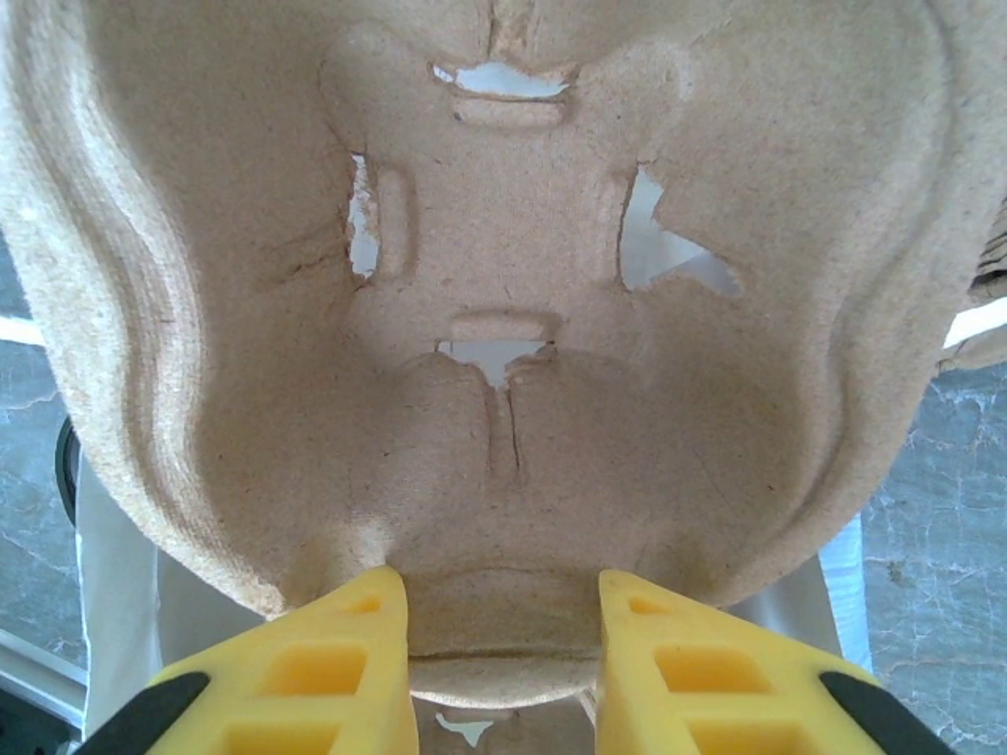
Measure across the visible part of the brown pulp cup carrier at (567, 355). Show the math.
True size ≈ 10.7 cm
Opposite edges: (49, 355), (936, 355)
Size in pixels = 936 − 49 = 887 px
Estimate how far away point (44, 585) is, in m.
0.391
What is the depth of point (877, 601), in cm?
32.4
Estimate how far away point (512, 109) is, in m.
0.099
